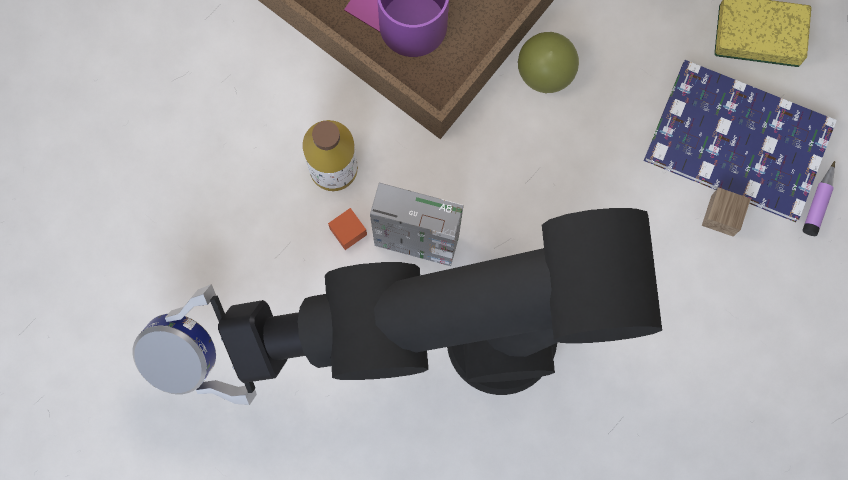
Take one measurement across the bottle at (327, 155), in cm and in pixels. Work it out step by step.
Physical size ≈ 5.6 cm
Endpoints: (306, 161), (354, 149)
Size in the image = √((354 − 306)² + (161 − 149)²) = 49 px
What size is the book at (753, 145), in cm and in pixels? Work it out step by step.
Physical size ≈ 19.4 cm
Endpoints: (664, 110), (816, 171)
Size in the image = √((816 − 664)² + (171 − 110)²) = 164 px
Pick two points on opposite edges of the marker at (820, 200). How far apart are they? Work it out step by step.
Physical size ≈ 9.7 cm
Endpoints: (809, 234), (834, 161)
Size in the image = √((834 − 809)² + (234 − 161)²) = 77 px
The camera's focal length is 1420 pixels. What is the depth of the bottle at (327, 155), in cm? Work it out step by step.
Depth = focal length × physical size / size in the image = 1420 × 5.6 / 49 = 162.3 cm
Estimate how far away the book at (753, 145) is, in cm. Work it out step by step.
Depth = focal length × physical size / size in the image = 1420 × 19.4 / 164 = 168.0 cm
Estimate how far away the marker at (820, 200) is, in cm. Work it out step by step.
Depth = focal length × physical size / size in the image = 1420 × 9.7 / 77 = 178.9 cm
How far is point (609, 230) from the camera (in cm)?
123.0
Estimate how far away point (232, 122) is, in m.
1.713
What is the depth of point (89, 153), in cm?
170.5
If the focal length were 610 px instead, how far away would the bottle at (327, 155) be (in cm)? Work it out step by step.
Depth = focal length × physical size / size in the image = 610 × 5.6 / 49 = 69.7 cm
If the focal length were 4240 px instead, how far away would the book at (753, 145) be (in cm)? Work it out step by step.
Depth = focal length × physical size / size in the image = 4240 × 19.4 / 164 = 501.6 cm
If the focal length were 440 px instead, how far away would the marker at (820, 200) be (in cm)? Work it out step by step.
Depth = focal length × physical size / size in the image = 440 × 9.7 / 77 = 55.4 cm
